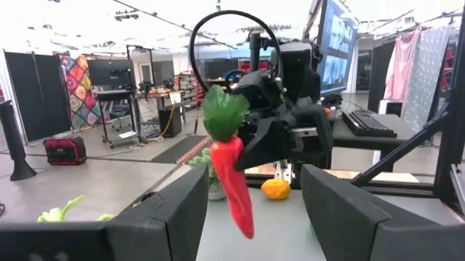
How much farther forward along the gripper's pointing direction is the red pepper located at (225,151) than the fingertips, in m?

About 0.139 metres.

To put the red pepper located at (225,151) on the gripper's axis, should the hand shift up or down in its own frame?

Down.

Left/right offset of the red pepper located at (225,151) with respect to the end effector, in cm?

Left by 2.1 centimetres.

